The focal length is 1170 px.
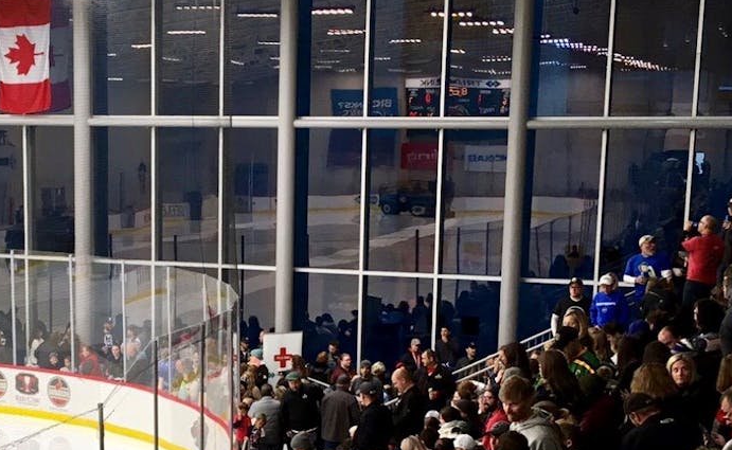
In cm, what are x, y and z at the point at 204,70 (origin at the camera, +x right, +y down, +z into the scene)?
(-233, -223, 1688)

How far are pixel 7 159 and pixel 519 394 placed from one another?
580 inches

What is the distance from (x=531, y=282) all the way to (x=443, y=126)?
246cm

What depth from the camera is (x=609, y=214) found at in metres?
15.9

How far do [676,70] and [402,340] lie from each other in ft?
17.3

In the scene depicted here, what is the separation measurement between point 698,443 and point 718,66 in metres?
10.9

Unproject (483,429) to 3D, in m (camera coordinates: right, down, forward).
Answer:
(0.87, 1.52, 8.69)

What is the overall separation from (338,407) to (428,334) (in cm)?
601

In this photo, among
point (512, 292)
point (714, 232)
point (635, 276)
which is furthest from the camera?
point (512, 292)

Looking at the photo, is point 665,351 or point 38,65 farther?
point 38,65

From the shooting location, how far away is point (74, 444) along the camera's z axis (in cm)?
1126

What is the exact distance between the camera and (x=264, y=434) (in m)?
11.2

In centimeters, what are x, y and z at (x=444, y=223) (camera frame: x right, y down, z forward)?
(110, -1, 1658)

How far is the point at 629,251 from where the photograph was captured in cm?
1590

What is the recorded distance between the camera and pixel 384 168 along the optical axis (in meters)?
16.8

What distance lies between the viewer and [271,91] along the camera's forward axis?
1720 centimetres

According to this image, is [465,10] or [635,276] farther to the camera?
[465,10]

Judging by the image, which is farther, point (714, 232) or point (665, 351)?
point (714, 232)

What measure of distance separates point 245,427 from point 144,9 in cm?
590

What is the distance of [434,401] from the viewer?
1011 centimetres

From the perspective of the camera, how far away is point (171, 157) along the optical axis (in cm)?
1778

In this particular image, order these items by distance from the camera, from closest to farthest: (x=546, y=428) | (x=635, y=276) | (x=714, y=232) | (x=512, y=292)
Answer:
1. (x=546, y=428)
2. (x=714, y=232)
3. (x=635, y=276)
4. (x=512, y=292)

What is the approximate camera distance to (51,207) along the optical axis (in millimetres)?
18208
